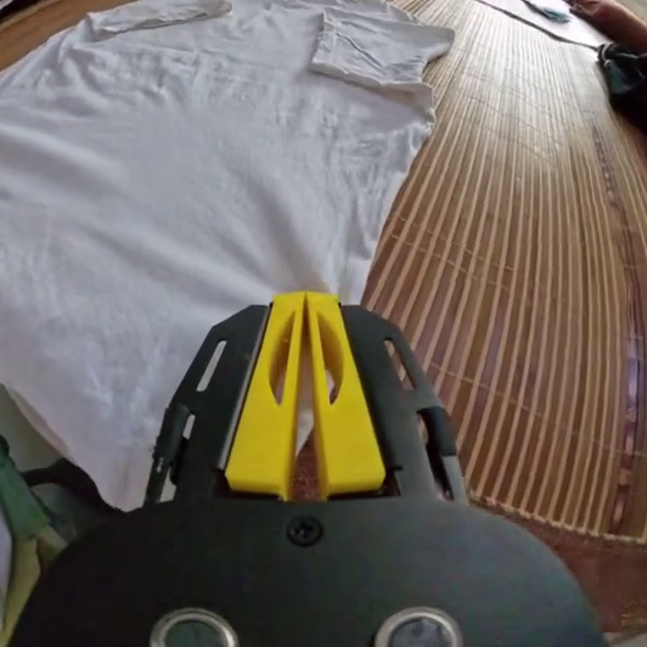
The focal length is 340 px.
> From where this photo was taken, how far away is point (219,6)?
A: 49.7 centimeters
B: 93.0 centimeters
A
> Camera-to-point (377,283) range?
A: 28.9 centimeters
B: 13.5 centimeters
A
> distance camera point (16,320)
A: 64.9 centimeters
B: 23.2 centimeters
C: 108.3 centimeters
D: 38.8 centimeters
B
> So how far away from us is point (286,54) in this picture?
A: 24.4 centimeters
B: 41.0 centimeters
B
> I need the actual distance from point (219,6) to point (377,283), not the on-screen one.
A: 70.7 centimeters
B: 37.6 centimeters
A
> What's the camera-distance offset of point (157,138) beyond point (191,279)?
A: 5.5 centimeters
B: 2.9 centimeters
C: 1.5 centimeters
A
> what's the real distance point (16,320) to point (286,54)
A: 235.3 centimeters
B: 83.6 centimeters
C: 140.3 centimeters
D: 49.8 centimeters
D
